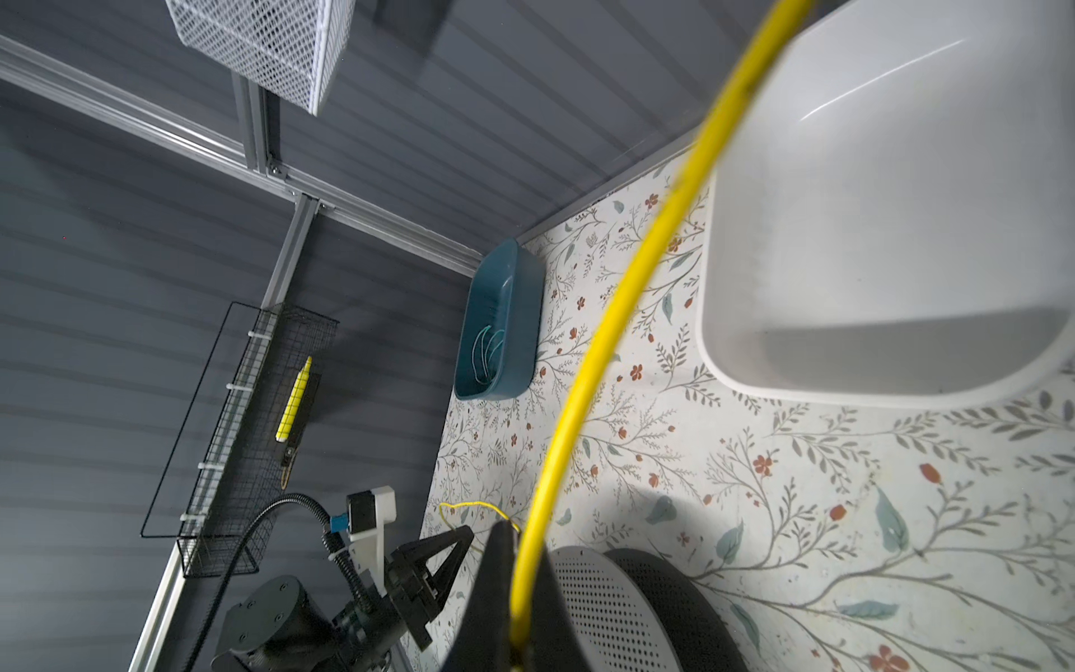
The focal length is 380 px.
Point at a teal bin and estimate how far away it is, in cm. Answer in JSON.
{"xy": [501, 372], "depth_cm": 51.5}
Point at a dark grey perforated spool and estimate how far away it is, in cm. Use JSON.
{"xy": [613, 619], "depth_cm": 26.4}
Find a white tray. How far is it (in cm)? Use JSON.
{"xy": [890, 267], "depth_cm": 23.9}
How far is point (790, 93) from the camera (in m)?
0.294
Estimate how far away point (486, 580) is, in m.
0.072
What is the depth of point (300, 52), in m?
0.295
